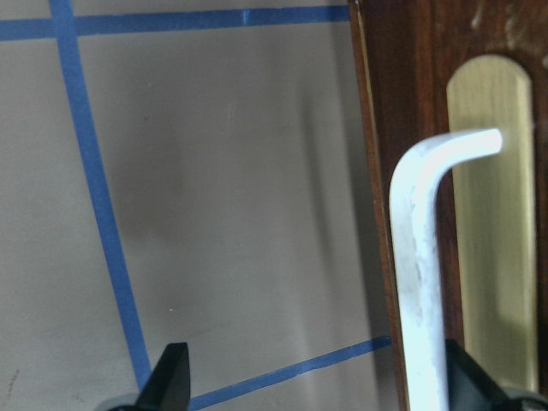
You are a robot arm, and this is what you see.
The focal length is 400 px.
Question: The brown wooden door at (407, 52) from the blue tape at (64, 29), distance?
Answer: 7.2 inches

